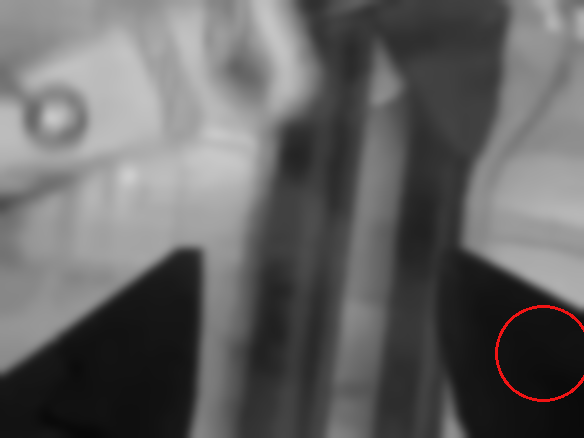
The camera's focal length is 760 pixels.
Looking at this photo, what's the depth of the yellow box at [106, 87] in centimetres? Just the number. 19.1
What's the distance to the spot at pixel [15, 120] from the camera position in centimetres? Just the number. 18.3
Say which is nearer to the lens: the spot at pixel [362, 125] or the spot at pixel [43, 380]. spot at pixel [43, 380]
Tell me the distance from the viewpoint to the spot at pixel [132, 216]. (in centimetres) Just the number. 23.1
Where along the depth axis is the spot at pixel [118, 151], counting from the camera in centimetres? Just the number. 19.9
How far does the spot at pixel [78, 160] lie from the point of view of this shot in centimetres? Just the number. 19.4
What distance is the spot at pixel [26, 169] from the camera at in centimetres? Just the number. 18.8
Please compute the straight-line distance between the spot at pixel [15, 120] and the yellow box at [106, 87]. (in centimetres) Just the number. 2.4
